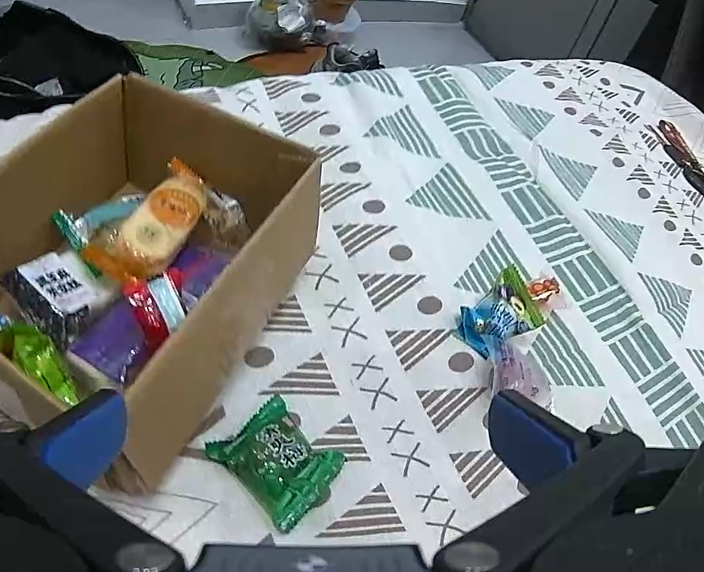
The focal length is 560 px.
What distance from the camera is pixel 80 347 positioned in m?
0.283

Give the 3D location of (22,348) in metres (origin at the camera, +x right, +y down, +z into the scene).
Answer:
(-0.165, 0.033, 0.245)

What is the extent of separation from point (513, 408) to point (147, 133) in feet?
1.074

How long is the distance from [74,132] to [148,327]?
0.476 feet

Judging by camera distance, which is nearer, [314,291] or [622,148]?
[314,291]

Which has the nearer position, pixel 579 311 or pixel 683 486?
pixel 683 486

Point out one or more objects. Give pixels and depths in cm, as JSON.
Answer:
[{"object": "cardboard box", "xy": [233, 271], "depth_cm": 25.8}, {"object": "blue packet", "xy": [492, 324], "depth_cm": 36.7}, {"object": "green packet", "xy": [278, 462], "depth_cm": 28.4}]

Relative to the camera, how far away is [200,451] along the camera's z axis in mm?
294

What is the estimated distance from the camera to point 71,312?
284 mm

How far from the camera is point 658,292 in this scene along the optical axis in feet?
1.501

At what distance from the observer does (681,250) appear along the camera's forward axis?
504 mm

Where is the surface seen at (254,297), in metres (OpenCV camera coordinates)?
(-0.052, 0.006, 0.294)

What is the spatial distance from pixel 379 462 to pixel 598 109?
541mm

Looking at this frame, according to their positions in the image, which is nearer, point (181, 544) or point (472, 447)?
point (181, 544)

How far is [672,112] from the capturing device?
2.220 ft

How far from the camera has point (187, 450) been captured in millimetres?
293

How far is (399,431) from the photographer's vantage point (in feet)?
1.079

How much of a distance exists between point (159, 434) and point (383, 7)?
163.1 centimetres
